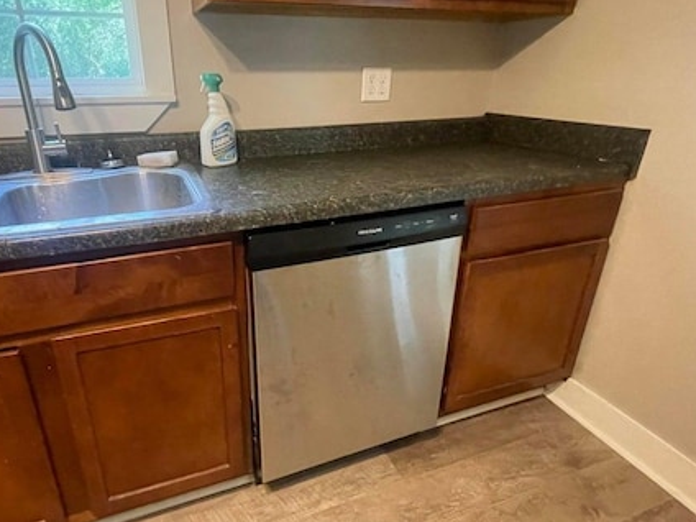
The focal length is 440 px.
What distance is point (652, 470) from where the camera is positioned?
1558mm

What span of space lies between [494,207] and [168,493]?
1.20 metres

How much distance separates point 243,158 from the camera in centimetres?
149

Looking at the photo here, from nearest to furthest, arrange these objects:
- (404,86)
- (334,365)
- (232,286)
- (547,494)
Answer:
(232,286) → (334,365) → (547,494) → (404,86)

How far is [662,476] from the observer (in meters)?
1.54

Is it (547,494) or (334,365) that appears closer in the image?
(334,365)

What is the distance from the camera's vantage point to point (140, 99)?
1293mm

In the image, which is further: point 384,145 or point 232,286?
point 384,145

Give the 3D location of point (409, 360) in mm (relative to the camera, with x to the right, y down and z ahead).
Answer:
(172, 294, 1357)

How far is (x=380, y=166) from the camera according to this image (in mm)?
1437

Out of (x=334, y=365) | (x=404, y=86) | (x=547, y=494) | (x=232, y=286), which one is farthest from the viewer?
(x=404, y=86)

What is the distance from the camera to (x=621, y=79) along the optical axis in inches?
56.9

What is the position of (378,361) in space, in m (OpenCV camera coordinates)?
(0.08, 0.29, 1.30)

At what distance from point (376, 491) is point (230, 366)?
2.15 feet

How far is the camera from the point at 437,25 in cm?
167

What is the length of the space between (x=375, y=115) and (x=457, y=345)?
89 cm

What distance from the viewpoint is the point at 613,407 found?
1.67 metres

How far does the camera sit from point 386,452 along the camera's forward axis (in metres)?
1.54

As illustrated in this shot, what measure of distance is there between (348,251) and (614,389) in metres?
1.17

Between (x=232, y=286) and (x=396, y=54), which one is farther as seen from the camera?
(x=396, y=54)

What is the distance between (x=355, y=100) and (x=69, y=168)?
3.33ft

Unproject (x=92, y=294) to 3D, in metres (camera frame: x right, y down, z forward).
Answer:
(-0.54, 0.07, 0.86)

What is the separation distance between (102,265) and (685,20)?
160 centimetres
